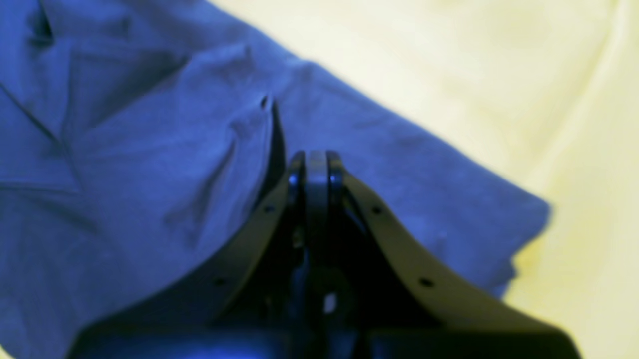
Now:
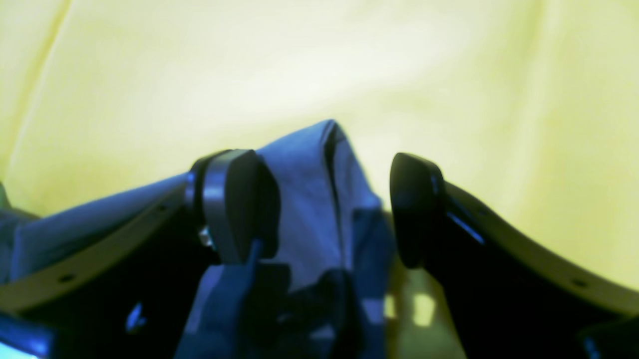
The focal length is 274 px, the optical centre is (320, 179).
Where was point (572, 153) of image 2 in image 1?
[580, 187]
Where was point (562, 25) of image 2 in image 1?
[616, 75]
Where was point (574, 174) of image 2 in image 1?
[575, 205]
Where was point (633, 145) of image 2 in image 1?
[627, 197]
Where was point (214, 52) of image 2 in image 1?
out of view
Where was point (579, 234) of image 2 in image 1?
[559, 253]
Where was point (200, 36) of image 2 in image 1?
out of view
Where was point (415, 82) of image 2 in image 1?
[479, 78]
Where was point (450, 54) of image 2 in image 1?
[517, 65]
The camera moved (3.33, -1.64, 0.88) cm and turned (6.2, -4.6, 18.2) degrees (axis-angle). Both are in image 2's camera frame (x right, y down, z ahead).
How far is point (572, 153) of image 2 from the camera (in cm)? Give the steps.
In image 1: (580, 187)
Lens distortion: small
Corrected for the turn = (580, 187) rotated by (-6.2, 4.6, -18.2) degrees = (616, 126)
Disparity in x = 616 − 572 = 44 px
Pixels from centre = 616 − 320 = 296 px
Depth = (focal length × move right − pixels from centre × move ahead) / disparity = (274 × 3.33 − 296 × 0.88) / 44 = (912.42 − 260.48) / 44 = 651.94 / 44 = 14.8 cm
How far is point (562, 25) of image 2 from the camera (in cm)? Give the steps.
In image 1: (616, 75)
Lens distortion: too large to triangulate
Depth by eye ≈ 15.5 cm
